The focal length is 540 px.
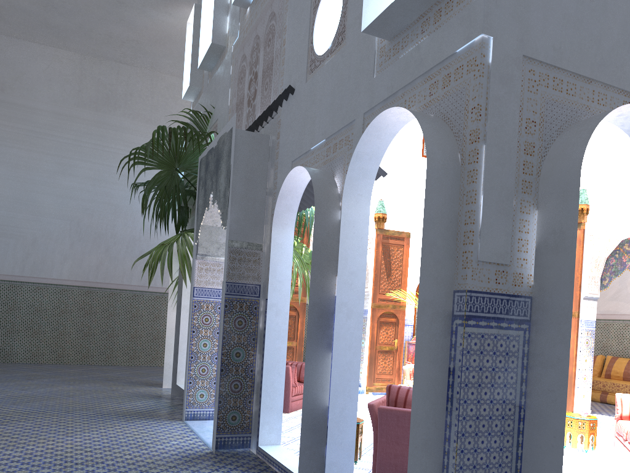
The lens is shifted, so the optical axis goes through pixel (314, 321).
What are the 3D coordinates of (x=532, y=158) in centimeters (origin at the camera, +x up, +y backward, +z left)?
(60, -198, -80)

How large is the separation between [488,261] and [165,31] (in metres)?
8.00

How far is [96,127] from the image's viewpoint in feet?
30.0

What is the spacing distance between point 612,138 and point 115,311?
7.87 meters

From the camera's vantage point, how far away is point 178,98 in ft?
31.7

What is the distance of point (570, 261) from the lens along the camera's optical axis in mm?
1851

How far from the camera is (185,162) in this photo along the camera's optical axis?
5.65 m

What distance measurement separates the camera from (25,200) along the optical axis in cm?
872

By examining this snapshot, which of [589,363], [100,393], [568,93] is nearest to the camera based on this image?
[568,93]

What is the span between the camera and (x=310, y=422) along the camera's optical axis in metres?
2.77

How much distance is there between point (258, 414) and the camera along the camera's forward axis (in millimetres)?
3832

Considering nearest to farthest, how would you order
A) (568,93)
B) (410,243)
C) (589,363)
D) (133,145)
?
(568,93) < (589,363) < (410,243) < (133,145)

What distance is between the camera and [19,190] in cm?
868

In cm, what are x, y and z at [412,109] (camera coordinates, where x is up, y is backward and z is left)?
(89, -225, -41)

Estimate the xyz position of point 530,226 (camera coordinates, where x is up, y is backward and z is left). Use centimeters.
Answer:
(35, -198, -79)

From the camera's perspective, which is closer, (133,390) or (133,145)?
(133,390)

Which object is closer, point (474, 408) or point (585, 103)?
point (474, 408)

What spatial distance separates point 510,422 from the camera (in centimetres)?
197

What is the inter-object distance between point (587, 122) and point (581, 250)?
5.43m

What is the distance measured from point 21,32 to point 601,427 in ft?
33.1

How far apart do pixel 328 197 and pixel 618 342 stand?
25.7ft

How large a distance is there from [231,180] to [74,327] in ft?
21.0

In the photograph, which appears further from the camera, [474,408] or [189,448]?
[189,448]
